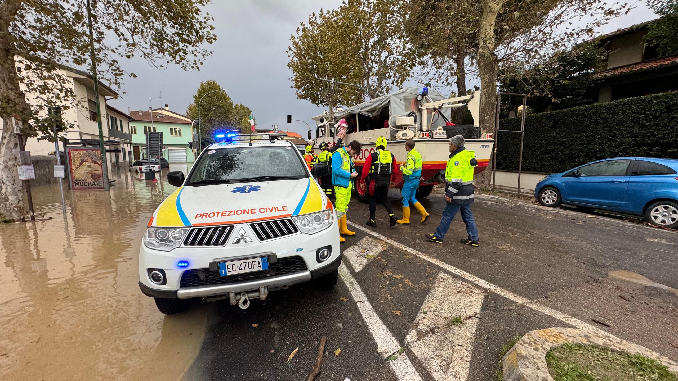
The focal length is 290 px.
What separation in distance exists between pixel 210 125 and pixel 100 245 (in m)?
39.2

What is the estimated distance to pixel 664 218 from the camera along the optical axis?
221 inches

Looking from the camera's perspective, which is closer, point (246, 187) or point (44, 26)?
point (246, 187)

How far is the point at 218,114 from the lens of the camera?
40.8 metres

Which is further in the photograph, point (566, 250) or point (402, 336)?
point (566, 250)

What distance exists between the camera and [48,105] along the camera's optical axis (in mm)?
7039

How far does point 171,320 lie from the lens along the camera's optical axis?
2.86 meters

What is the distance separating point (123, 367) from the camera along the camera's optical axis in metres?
2.25

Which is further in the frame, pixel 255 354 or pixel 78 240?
pixel 78 240

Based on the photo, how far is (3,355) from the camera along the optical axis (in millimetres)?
2354

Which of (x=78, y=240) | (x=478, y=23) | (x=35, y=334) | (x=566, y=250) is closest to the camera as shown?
(x=35, y=334)

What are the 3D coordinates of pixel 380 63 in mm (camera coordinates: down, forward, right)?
(-8228, 18438, 2680)

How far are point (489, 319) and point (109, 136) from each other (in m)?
25.1

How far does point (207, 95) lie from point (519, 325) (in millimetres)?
45923

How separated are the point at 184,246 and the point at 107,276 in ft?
8.12

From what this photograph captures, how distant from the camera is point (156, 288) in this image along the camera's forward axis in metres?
2.36

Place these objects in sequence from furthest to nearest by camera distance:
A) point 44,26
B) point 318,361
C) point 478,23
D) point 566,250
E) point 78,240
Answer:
point 478,23 > point 44,26 > point 78,240 > point 566,250 > point 318,361

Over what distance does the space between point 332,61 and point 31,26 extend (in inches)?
626

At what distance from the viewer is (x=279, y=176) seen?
137 inches

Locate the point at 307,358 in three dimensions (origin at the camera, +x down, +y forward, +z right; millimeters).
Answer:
(1334, 2268, -254)

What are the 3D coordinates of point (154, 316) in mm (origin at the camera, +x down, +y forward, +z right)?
(1299, 2930, -1901)

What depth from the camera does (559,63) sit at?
1166 centimetres

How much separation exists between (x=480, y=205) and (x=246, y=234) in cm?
753
